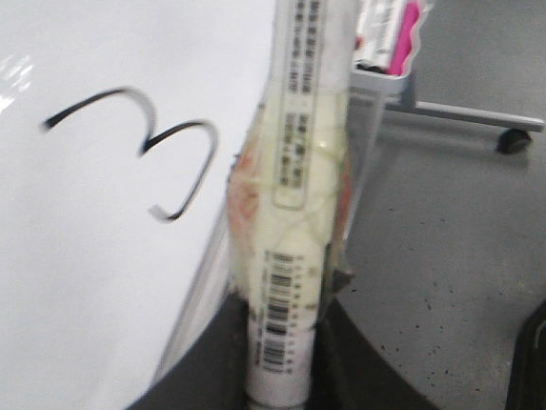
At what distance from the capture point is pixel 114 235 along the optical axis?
22.4 centimetres

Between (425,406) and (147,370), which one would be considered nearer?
(425,406)

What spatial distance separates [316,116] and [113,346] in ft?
0.59

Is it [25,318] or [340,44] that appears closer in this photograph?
[340,44]

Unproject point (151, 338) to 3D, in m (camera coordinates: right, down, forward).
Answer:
(-0.059, 0.065, 0.235)

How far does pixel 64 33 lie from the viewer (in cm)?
20.9

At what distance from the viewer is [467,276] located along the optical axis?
1.01m

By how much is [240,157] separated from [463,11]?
4.495 ft

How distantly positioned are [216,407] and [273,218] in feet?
0.12

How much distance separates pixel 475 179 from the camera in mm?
1088

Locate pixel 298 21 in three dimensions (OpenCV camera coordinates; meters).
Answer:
(0.005, -0.033, 0.083)

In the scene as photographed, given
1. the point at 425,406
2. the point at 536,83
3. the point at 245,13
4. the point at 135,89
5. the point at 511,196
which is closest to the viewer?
the point at 425,406

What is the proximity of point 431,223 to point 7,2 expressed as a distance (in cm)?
100.8

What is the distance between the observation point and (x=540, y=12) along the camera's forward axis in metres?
1.20

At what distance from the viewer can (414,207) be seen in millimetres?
1100

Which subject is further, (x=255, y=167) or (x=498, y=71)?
(x=498, y=71)

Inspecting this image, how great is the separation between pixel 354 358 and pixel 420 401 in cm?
1.4

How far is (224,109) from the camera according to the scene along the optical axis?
261 millimetres

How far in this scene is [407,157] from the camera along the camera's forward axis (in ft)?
3.77

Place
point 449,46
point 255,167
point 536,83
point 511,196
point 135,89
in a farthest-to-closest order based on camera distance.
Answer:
point 449,46
point 536,83
point 511,196
point 135,89
point 255,167

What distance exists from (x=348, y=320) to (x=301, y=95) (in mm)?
45

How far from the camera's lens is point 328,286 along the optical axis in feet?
0.31

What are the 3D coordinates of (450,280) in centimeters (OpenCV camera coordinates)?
(38.1, 16.2, 101.8)
